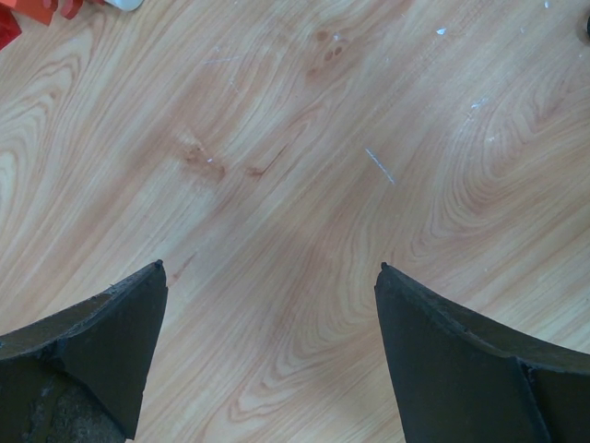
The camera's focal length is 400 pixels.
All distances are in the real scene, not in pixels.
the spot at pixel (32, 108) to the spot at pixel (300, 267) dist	7 inches.
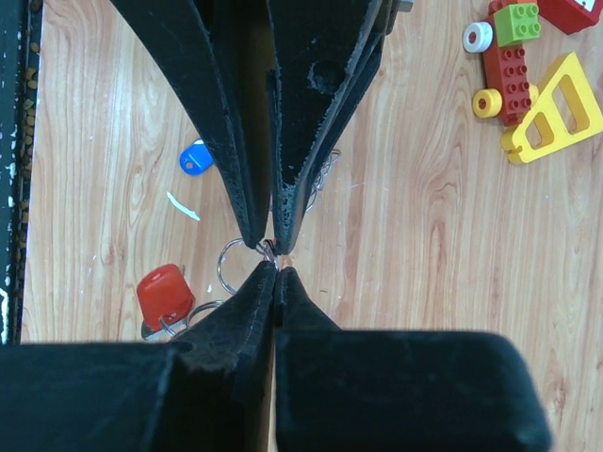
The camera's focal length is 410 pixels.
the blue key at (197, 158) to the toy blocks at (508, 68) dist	12 inches.
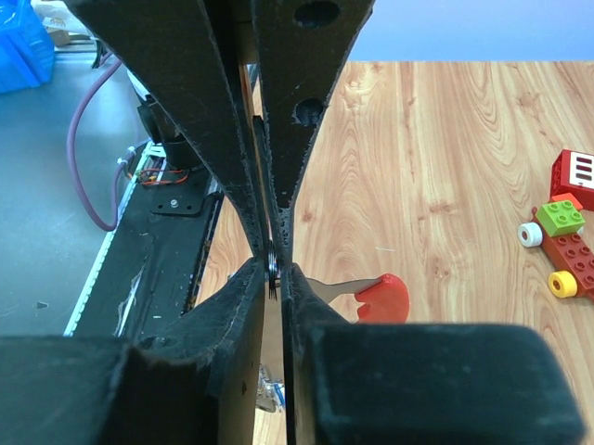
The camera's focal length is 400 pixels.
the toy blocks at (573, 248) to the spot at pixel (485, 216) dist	4 inches.
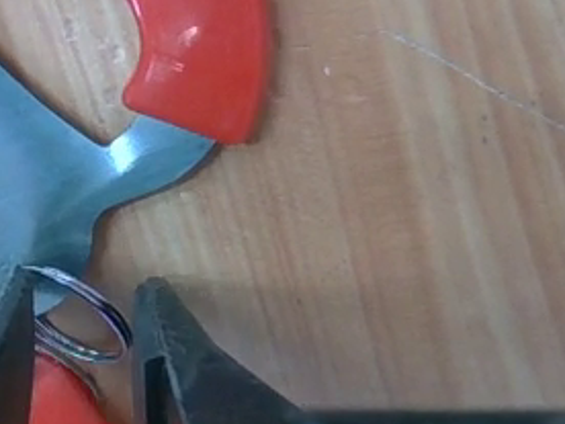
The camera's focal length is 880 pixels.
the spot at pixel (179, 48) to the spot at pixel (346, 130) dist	1 inch.
